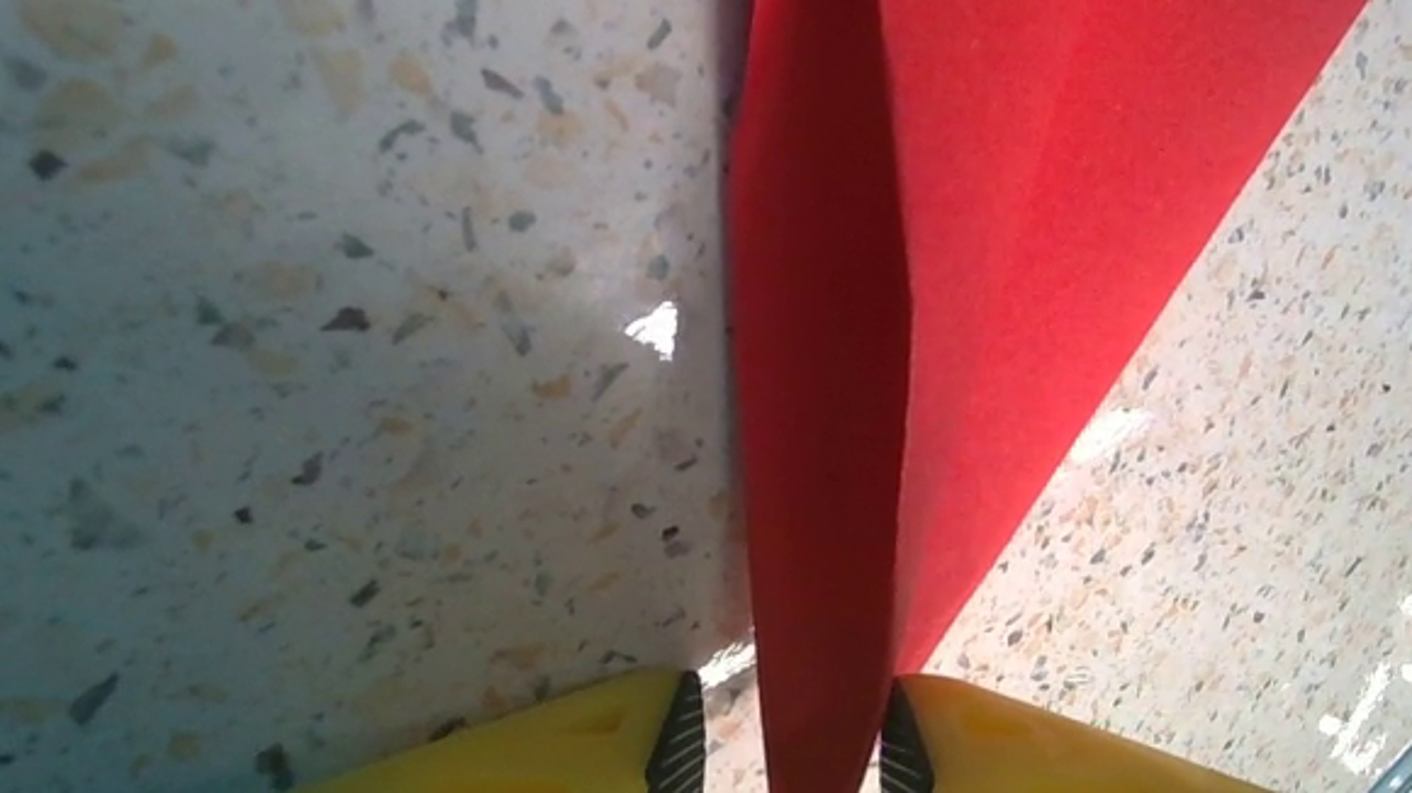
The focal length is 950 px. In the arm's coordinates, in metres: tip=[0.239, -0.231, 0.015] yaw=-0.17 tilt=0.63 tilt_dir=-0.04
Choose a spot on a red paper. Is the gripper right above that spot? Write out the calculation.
Red paper: at (1048, 15)
Where the gripper would land: (791, 716)
Error right in the image: about 0.028 m
Error up in the image: about 0.064 m
Image right, in the arm's axes = (cos(yaw), sin(yaw)) = (cos(-0.17), sin(-0.17)) = (0.986, -0.169)
Image up, in the arm's axes = (-sin(yaw), cos(yaw)) = (0.169, 0.986)
Move = error right * image right + error up * image up = 0.028 * (0.986, -0.169) + 0.064 * (0.169, 0.986) = (0.038, 0.058) m
Target = tip + move = (0.239, -0.231) + (0.038, 0.058) = (0.277, -0.173) m
Length of the move = sqrt(0.038^2 + 0.058^2) = 0.069 m
Lined up (within 0.02 m)? 0.069 >= 0.02, so no
